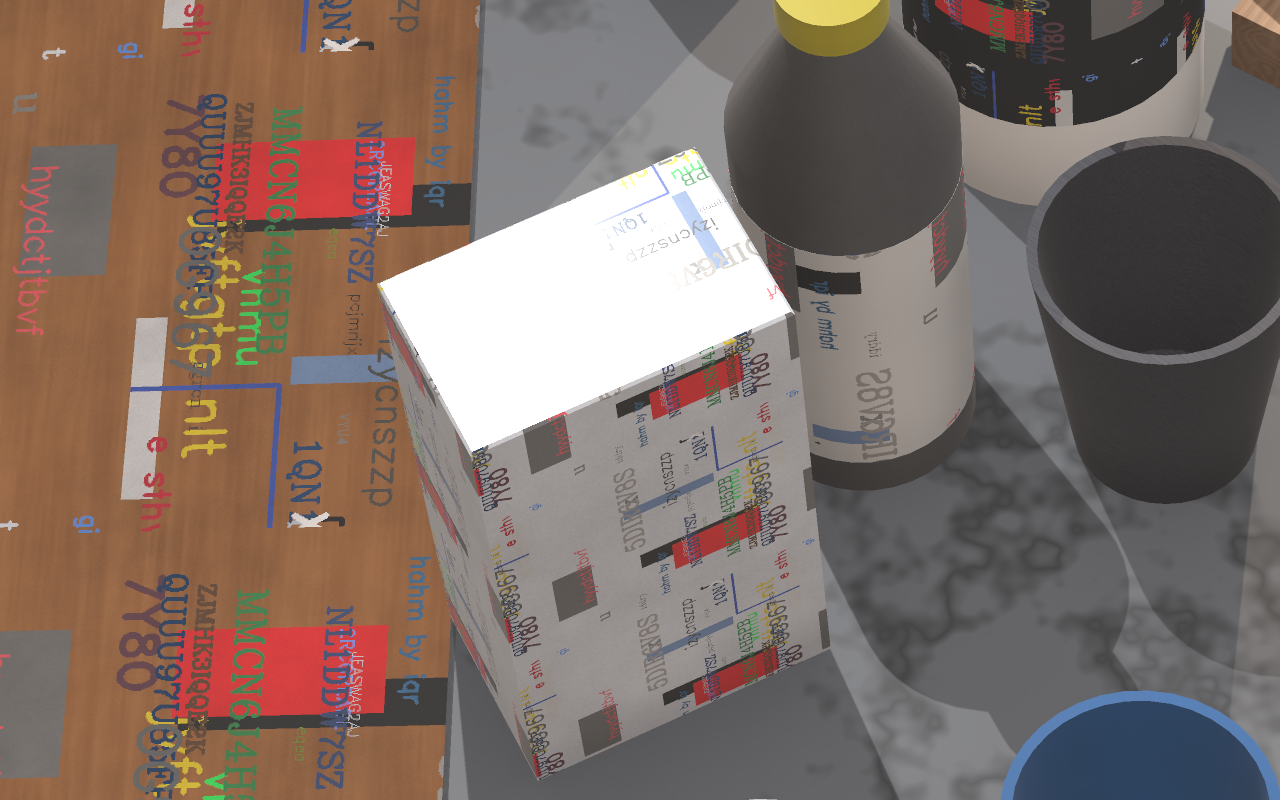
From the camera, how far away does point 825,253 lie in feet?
4.584

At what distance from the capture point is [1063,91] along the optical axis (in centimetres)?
149.5

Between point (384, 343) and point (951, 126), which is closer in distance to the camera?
point (951, 126)

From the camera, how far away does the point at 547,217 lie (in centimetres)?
135.0

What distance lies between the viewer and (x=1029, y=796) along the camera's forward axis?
134.1cm

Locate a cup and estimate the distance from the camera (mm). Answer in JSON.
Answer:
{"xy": [1161, 288], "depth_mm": 1488}

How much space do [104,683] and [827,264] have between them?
2.930ft

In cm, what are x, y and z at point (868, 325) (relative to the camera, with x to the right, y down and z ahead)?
(6.2, -2.0, 142.5)

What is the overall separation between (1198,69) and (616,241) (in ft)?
0.861

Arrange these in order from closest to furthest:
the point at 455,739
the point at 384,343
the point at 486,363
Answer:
1. the point at 486,363
2. the point at 455,739
3. the point at 384,343

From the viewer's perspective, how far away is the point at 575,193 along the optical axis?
156.0 cm

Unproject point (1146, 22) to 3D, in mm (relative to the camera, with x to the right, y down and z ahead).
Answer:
(143, -106, 1482)

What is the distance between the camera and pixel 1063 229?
1449 mm

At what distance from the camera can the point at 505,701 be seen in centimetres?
144.6

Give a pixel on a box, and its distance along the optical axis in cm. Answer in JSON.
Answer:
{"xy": [613, 459], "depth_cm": 134.2}

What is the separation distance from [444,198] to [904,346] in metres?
0.938

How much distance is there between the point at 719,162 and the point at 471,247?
0.748ft

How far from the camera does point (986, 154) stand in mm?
1531

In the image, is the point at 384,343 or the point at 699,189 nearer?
the point at 699,189
